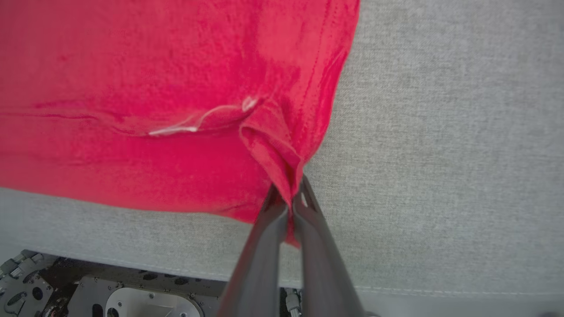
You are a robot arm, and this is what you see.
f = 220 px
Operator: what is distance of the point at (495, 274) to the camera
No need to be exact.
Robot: 5 in
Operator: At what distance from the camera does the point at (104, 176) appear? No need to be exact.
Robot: 5 in
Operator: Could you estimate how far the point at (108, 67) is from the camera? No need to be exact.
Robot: 5 in
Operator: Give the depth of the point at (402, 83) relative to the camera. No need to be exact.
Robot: 4 in
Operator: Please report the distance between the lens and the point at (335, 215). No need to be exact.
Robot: 5 in
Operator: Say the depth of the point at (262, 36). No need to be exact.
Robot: 4 in
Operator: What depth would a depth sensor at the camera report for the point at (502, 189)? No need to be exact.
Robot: 5 in
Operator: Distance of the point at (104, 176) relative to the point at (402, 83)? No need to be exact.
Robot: 7 in
